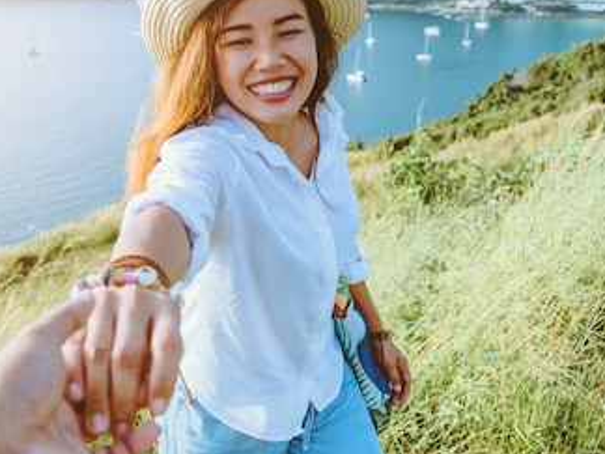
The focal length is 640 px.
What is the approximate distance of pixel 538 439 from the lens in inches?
91.3

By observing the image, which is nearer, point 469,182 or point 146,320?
point 146,320

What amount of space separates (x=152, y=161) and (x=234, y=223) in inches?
12.4

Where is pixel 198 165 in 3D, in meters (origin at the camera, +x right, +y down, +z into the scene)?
(-0.22, -0.13, 1.34)

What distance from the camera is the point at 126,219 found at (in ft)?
3.74

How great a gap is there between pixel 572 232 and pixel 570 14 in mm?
78092

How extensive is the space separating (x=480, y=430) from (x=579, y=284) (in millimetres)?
781

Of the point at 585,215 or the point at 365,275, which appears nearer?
the point at 365,275

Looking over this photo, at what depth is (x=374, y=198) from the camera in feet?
25.9

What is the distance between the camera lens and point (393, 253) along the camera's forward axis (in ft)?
13.3

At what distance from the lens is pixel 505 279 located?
2.92 meters

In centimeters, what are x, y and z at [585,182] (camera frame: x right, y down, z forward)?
(145, -23, 325)

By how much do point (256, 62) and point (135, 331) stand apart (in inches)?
37.9

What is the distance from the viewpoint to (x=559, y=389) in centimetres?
238

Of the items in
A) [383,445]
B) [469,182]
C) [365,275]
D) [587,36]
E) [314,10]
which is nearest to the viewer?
[314,10]

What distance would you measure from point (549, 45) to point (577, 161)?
198ft

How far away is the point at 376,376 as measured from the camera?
83.6 inches

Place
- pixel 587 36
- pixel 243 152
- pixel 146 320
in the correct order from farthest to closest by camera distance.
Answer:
pixel 587 36 > pixel 243 152 > pixel 146 320

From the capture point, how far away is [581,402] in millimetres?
2350

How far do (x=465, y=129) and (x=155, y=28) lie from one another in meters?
21.8

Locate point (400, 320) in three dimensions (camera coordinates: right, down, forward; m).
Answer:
(0.49, 0.47, 3.23)

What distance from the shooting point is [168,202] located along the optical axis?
1.15 metres

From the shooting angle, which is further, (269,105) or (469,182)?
(469,182)
